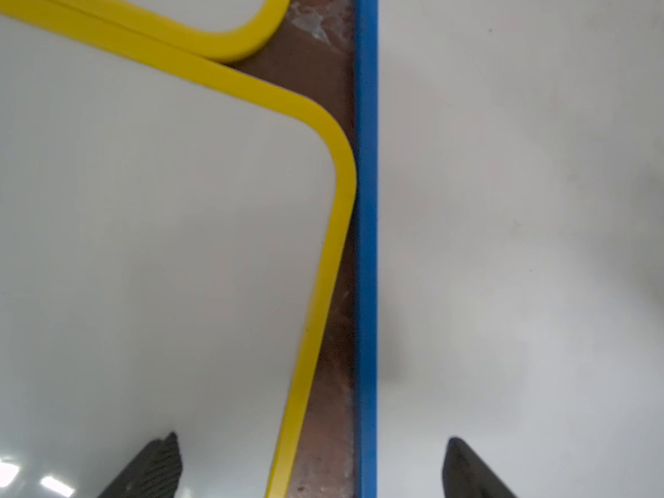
| depth to point [75, 351] | 87mm |
| est. distance point [659, 477] to point [75, 351] | 211mm |
| z offset point [659, 477] from point [414, 107] | 46mm |
| estimated depth of point [451, 414] | 127mm |
| distance from point [443, 417] to point [411, 33] | 111mm |
| depth reading for point [662, 230] | 153mm |
